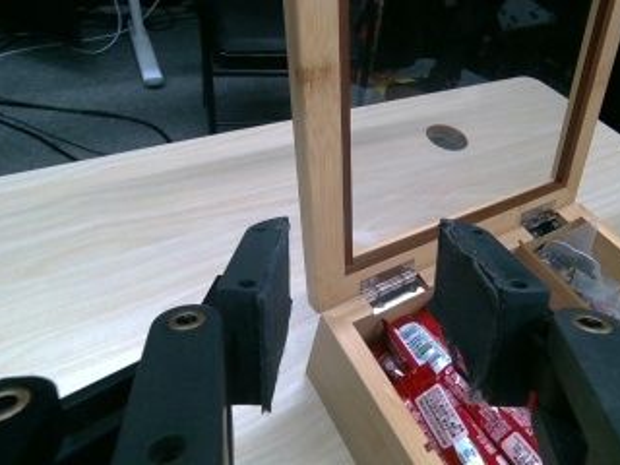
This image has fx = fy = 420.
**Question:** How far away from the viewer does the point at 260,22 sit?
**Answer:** roughly 1104 millimetres

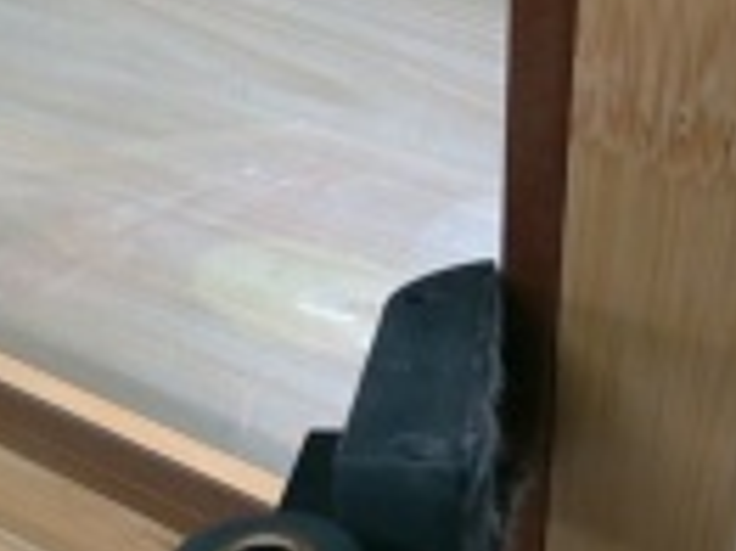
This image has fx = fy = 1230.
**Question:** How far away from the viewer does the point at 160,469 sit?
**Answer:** roughly 157 millimetres

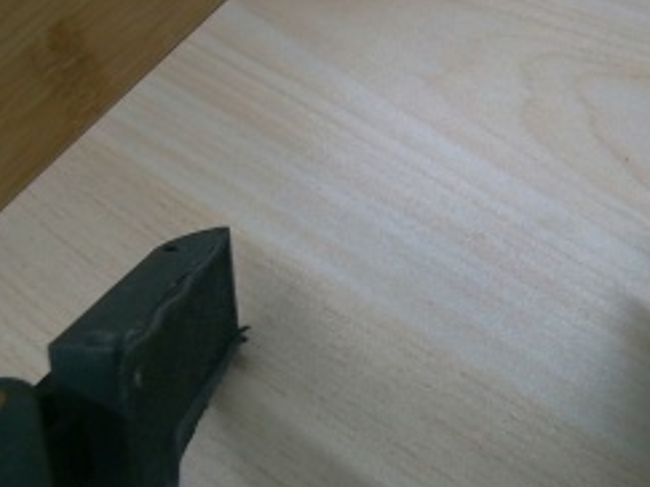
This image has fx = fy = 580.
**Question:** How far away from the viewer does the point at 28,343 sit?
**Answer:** roughly 113 millimetres

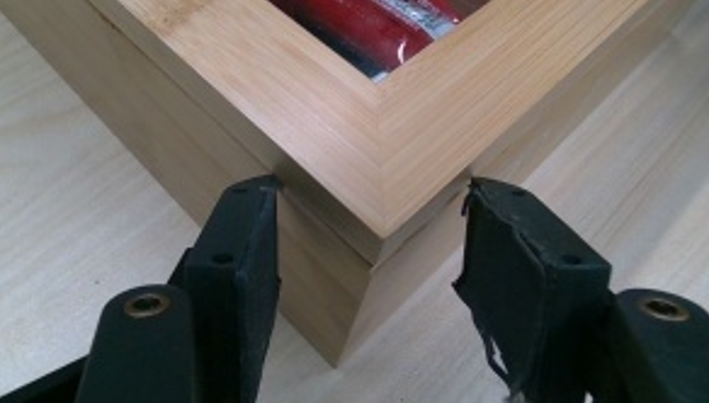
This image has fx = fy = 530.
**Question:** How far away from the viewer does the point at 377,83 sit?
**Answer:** roughly 90 millimetres

